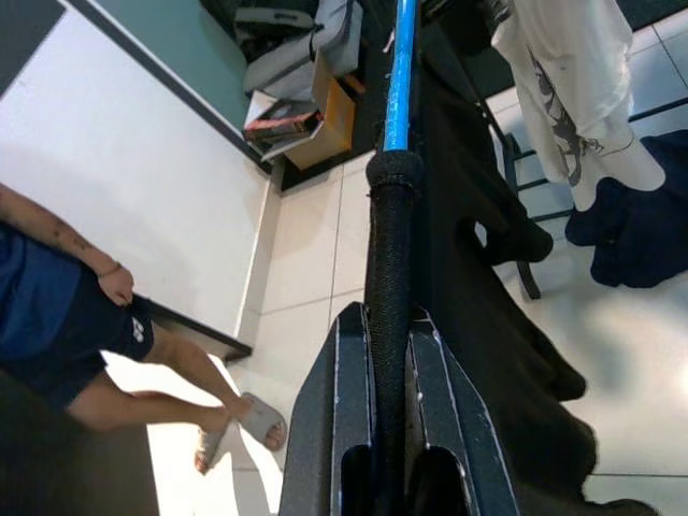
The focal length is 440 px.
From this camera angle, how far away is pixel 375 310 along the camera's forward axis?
3.58 inches

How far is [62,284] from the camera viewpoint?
907 mm

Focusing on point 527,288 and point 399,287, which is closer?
point 399,287

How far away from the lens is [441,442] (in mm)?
67

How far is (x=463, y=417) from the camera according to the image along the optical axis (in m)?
0.071

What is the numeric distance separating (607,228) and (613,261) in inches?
2.96

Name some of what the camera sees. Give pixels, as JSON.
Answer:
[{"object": "blue hanger", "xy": [400, 74]}]

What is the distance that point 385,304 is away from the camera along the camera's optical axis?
0.299ft

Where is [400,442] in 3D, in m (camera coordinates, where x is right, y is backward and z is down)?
(0.010, -0.082, 0.035)

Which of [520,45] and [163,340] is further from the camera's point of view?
[163,340]

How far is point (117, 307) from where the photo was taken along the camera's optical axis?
39.51 inches

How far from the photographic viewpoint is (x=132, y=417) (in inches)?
42.21

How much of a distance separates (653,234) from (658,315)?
0.162 meters

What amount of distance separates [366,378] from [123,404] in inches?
46.05

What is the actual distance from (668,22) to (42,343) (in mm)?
1662

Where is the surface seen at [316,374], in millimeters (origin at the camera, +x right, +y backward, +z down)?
(-6, -82, 22)

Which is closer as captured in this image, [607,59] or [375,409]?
[375,409]

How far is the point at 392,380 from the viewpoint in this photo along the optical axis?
0.085 meters
